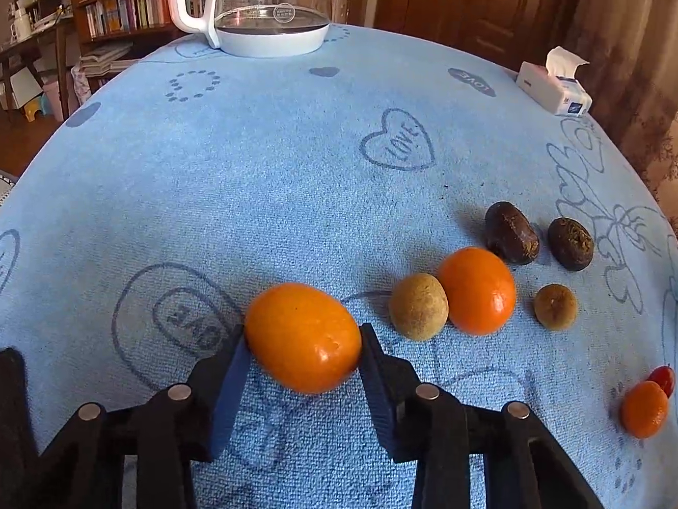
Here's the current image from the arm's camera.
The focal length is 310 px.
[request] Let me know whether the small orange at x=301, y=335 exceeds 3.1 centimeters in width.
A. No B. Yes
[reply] B. Yes
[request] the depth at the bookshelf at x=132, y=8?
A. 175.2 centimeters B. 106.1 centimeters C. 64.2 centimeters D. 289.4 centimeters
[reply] B. 106.1 centimeters
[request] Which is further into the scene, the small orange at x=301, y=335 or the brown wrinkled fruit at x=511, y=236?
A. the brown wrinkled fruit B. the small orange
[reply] A. the brown wrinkled fruit
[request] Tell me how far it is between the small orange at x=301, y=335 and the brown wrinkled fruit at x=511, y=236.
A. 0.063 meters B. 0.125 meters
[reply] B. 0.125 meters
